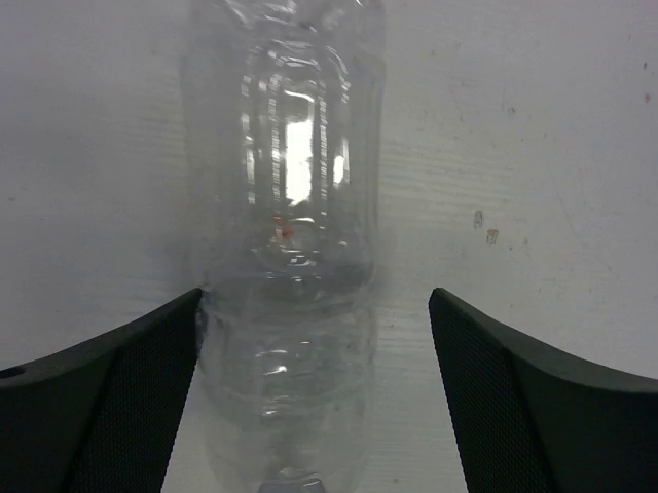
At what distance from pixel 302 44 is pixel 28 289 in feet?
0.474

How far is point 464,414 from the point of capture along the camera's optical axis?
4.56 inches

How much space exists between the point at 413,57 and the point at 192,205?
10.8 cm

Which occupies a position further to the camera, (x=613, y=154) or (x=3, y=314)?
(x=613, y=154)

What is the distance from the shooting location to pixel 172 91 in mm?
151

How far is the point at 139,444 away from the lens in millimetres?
101

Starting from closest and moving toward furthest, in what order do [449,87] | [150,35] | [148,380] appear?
[148,380] → [150,35] → [449,87]

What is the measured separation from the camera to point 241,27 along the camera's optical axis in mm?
151

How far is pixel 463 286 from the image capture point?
18.7cm

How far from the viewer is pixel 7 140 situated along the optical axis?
5.72 inches

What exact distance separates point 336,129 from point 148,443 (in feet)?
0.412

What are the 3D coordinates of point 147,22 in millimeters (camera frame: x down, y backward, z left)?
(-84, -145, 69)

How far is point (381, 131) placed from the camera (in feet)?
0.548

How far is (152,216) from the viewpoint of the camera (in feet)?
0.520

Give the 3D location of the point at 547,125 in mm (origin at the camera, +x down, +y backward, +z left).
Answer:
(-56, -178, -95)

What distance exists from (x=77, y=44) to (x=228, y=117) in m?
0.058
